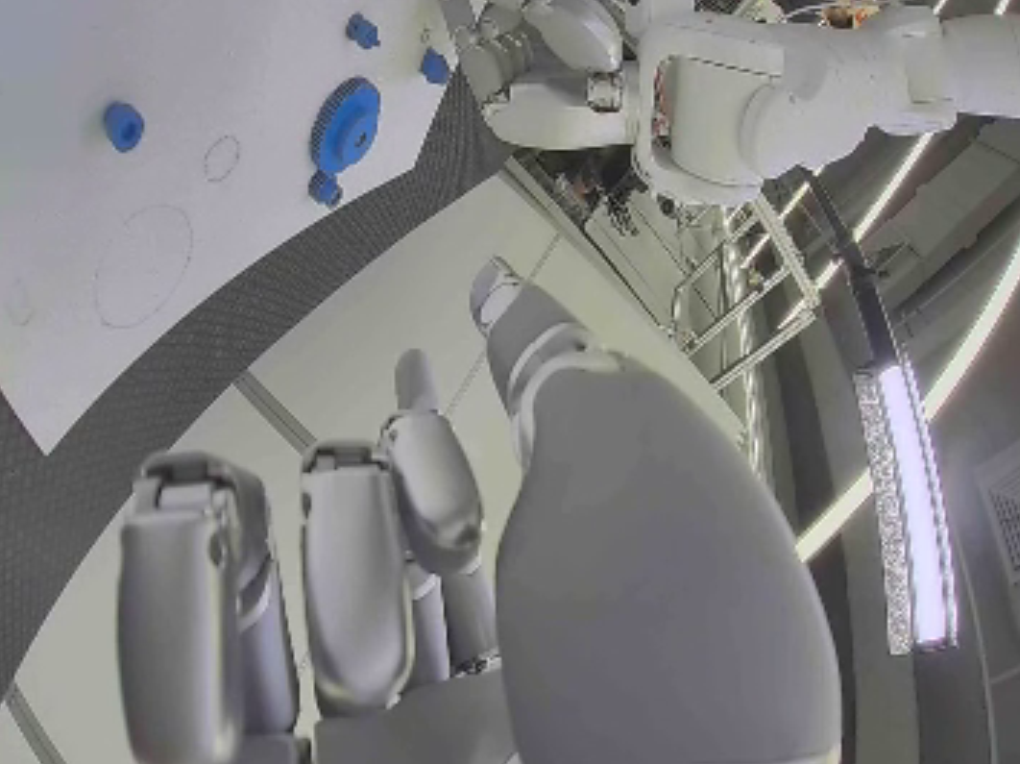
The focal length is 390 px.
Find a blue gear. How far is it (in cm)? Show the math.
Pixel: (347, 125)
Edge pixels: (323, 172), (368, 82)
Apparent span = √((368 - 323)² + (172 - 82)²) = 101 px
True span ≈ 6.0 cm
Distance from the camera = focal length × true span / apparent span = 390 × 6.0 / 101 = 23.2 cm
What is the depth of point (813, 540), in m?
1.26
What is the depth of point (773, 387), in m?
2.66
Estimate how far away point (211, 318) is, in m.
0.24
